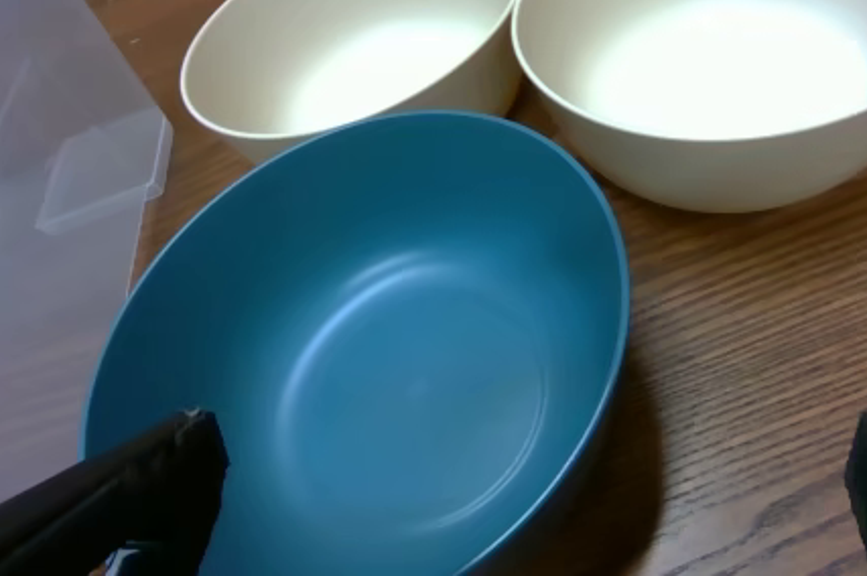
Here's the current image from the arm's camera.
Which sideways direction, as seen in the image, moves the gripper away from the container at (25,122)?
right
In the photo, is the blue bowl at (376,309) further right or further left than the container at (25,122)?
right
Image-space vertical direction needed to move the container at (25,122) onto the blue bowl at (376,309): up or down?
down
